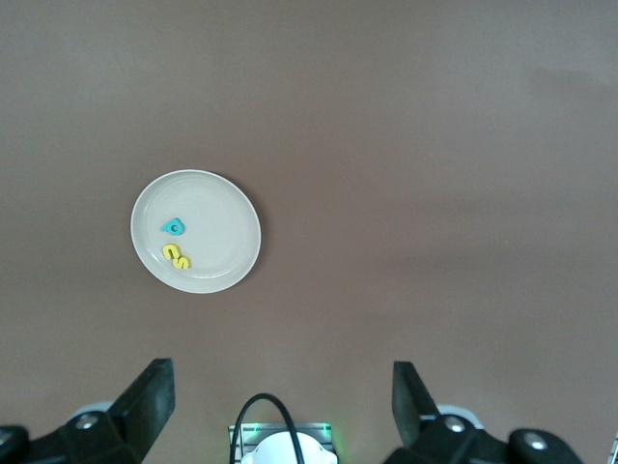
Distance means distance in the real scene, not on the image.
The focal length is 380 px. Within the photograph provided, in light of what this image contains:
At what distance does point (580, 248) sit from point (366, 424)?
1.620 feet

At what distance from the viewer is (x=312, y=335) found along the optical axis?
65.5cm

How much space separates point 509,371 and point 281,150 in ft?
1.874

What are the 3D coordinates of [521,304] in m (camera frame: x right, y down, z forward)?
(0.364, 0.124, 0.642)

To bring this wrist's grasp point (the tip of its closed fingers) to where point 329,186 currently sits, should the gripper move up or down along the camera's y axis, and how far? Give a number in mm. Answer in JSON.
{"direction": "up", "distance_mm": 133}

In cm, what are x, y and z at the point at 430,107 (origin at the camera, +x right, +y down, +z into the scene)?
(17.4, -18.4, 54.4)

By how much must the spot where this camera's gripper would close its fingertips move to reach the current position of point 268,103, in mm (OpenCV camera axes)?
(-51, -247, 375)

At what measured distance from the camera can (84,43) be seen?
511mm

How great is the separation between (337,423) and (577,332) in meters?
0.469

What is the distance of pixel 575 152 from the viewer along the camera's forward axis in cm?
56.6

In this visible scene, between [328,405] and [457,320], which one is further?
[328,405]

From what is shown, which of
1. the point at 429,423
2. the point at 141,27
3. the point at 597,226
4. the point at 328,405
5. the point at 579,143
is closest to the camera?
the point at 429,423

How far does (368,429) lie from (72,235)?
24.90 inches

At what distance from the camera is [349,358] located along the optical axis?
2.197 feet

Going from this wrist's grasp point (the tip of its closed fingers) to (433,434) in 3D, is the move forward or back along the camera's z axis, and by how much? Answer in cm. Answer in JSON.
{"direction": "back", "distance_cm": 6.3}

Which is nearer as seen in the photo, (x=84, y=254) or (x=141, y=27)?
(x=141, y=27)

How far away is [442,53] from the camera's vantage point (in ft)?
1.715

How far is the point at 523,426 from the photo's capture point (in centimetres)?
72.2

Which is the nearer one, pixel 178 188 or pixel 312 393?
pixel 178 188

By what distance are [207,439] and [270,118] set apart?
2.006ft

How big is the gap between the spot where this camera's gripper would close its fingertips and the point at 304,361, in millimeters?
533

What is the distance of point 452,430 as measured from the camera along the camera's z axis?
0.101 m

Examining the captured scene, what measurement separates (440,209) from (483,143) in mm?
115

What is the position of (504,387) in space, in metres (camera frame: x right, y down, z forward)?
(0.361, 0.287, 0.693)

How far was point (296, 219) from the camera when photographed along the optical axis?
591mm

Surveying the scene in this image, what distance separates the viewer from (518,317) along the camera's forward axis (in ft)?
2.129

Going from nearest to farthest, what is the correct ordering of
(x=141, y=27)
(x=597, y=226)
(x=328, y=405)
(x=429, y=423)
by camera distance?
(x=429, y=423) < (x=141, y=27) < (x=597, y=226) < (x=328, y=405)
